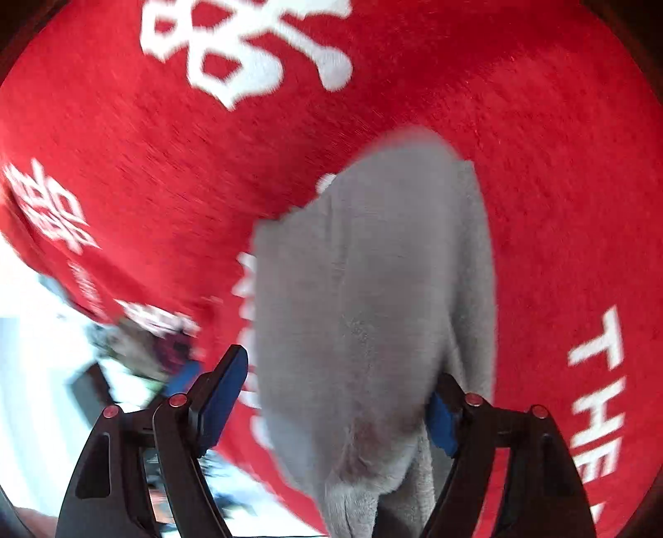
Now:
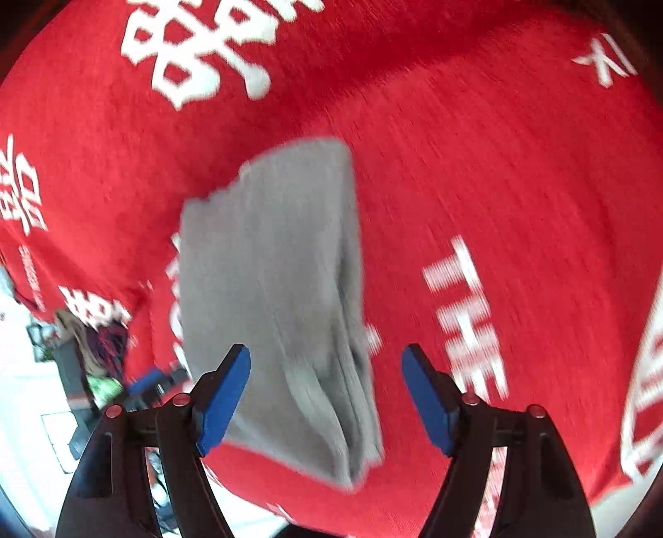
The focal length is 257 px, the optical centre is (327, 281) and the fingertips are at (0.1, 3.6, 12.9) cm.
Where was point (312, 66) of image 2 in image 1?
[404, 47]
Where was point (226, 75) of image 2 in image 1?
[290, 60]
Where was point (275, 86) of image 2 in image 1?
[358, 73]
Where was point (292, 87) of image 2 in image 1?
[381, 74]
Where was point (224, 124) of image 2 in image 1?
[295, 126]
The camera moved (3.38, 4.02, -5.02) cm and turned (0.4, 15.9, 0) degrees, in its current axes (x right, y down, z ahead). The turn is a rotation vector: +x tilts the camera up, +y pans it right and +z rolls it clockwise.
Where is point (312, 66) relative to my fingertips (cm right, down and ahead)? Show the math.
In image 1: (404, 47)
Lens distortion: too large to triangulate
Depth by eye: about 17.6 cm
Right of the camera: about -1.4 cm
Down from the camera: about -20.0 cm
From the fingertips = (right, down, depth) - fingertips = (-1.4, -20.0, 17.6) - (0.1, 3.6, 12.9) = (-1.5, -23.6, 4.7) cm
Would the fingertips close on that exact spot? no
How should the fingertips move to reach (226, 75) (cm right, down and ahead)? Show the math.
In image 1: (290, 60)
Lens distortion: too large to triangulate
Depth by eye: about 16.3 cm
Right of the camera: about -9.2 cm
Down from the camera: about -18.8 cm
From the fingertips = (right, down, depth) - fingertips = (-9.2, -18.8, 16.3) - (0.1, 3.6, 12.9) = (-9.3, -22.4, 3.4) cm
Would the fingertips close on that exact spot? no
